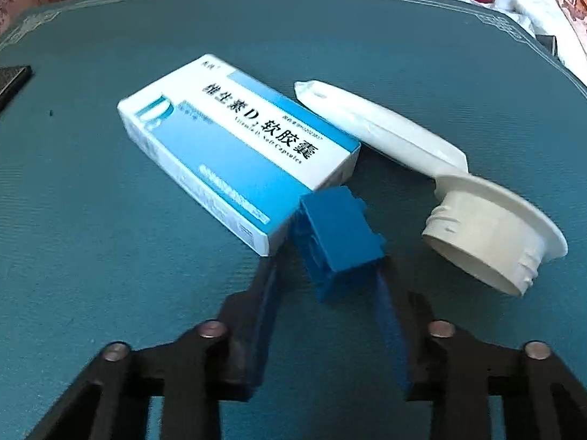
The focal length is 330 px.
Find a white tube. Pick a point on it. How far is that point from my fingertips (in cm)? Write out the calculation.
Where the fingertips would meet: at (320, 270), depth: about 13.1 cm
White tube: at (401, 140), depth: about 12.9 cm
Forward = object depth - fingertip depth = 12.9 - 13.1 = -0.2 cm
Right of the fingertips: about 3.2 cm
Down from the fingertips: about -5.2 cm
Total distance = sqrt(forward^2 + right^2 + down^2) = sqrt((-0.2)^2 + 3.2^2 + (-5.2)^2) = 6.1 cm
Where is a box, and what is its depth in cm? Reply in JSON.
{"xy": [237, 145], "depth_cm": 13.8}
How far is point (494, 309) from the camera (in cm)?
12.6
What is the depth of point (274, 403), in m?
0.095
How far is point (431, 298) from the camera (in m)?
0.128
